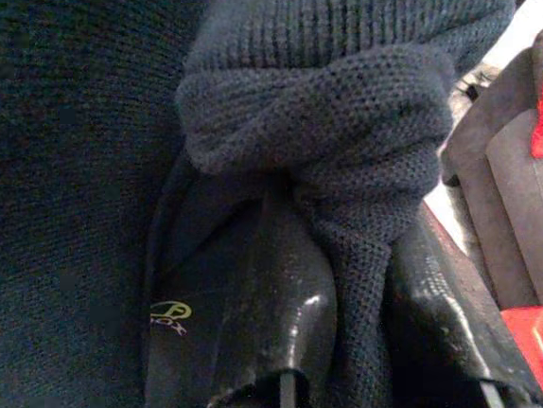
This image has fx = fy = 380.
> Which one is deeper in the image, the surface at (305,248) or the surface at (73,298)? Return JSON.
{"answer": "surface at (73,298)"}
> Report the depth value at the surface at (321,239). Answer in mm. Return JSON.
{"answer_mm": 62}
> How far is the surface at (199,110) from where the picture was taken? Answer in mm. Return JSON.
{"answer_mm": 64}
